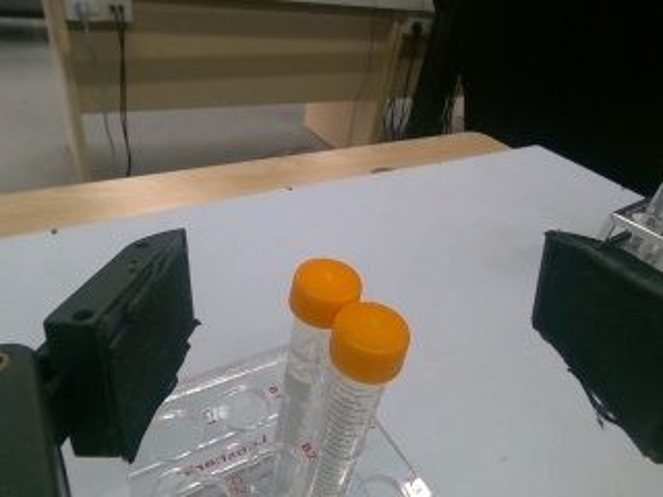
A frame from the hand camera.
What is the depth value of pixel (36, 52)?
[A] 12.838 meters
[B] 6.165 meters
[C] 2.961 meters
C
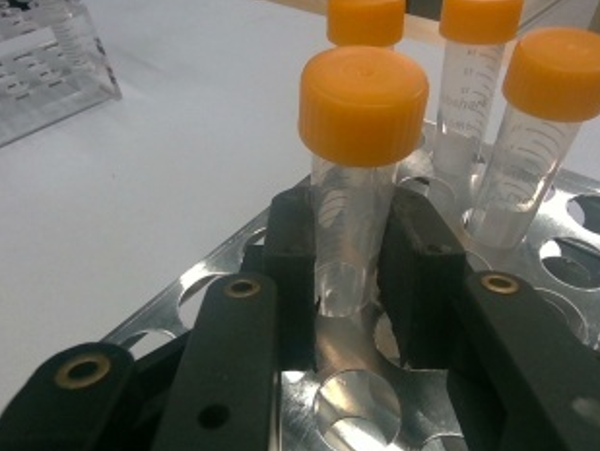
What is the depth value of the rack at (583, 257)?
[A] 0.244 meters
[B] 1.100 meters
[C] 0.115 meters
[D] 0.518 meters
C
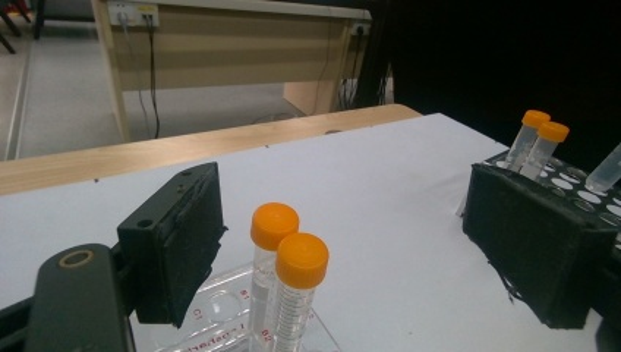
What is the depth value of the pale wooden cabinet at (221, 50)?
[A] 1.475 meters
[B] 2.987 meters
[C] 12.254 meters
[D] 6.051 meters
A
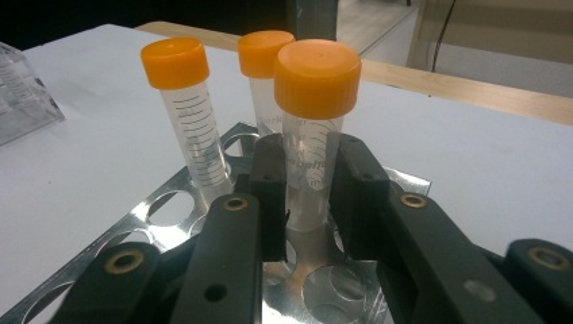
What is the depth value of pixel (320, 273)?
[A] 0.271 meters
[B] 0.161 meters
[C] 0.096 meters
C
